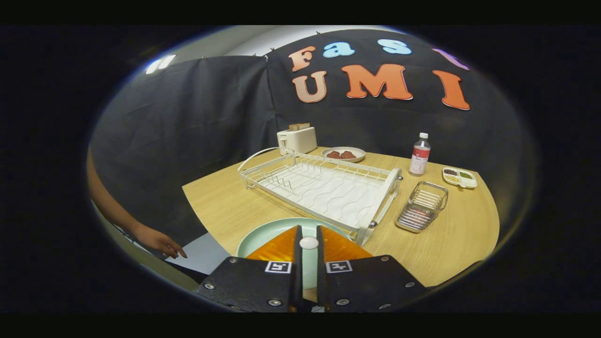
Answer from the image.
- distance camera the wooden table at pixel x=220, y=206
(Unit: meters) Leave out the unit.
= 0.41
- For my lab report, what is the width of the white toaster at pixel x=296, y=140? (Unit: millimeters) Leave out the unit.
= 206
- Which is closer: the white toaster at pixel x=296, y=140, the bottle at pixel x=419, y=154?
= bottle
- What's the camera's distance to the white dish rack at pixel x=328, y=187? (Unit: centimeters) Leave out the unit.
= 46
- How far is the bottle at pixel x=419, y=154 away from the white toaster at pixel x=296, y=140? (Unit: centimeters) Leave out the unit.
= 52
